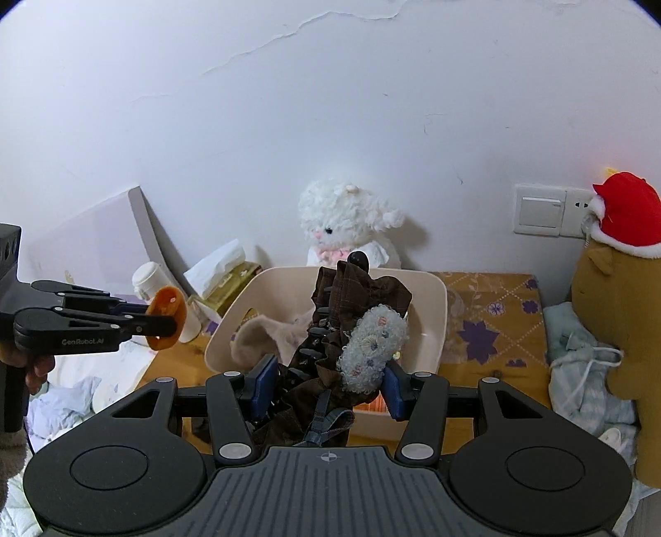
depth at the spot at pixel [220, 140] (millimeters):
512
the spot at pixel [216, 355] depth (from camera) (millimeters):
395
dist the spot at pixel [412, 158] to the spot at pixel [216, 355] (millimeters):
404
the spot at pixel [145, 117] z distance from camera (millimeters):
513
further back: the spot at pixel [338, 20] or the spot at pixel [185, 185]:
spot at pixel [185, 185]
the spot at pixel [412, 158] camera depth (millimeters):
428
true distance the spot at pixel [145, 117] to the spot at pixel [252, 44] (millimeters):
314
the spot at pixel [252, 44] depth estimate (millimeters):
366
